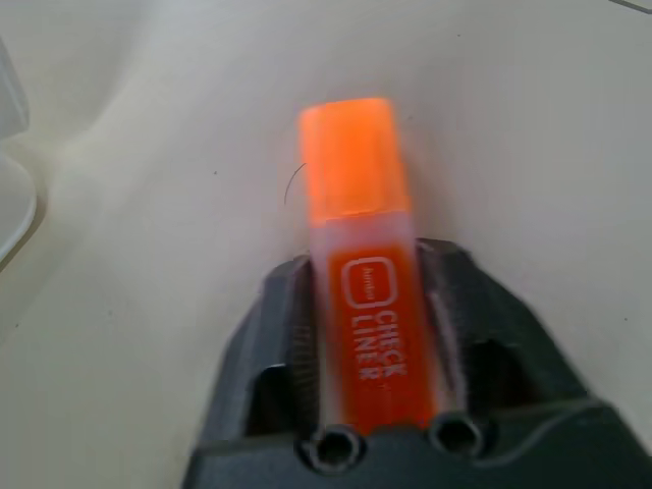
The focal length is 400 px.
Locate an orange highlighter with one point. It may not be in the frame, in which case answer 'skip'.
<358, 275>
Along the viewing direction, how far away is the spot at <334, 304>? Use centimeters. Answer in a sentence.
The picture puts the spot at <334, 304> at a depth of 8.8 centimeters.
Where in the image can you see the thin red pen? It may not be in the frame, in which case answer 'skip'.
skip
